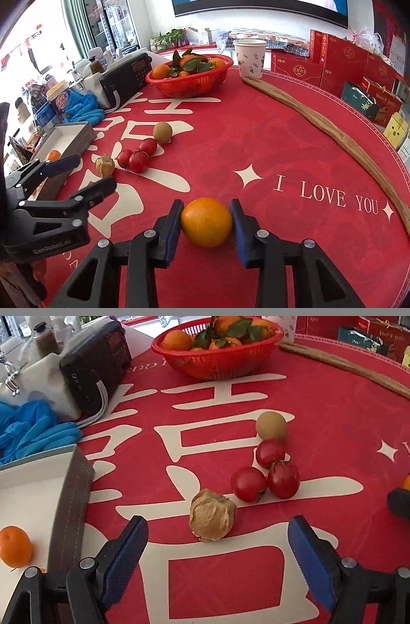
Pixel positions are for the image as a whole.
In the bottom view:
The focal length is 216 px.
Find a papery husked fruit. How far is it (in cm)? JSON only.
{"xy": [212, 514], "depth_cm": 11.5}
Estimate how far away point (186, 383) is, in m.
0.253
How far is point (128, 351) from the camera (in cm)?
30.5
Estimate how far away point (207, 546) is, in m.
0.127
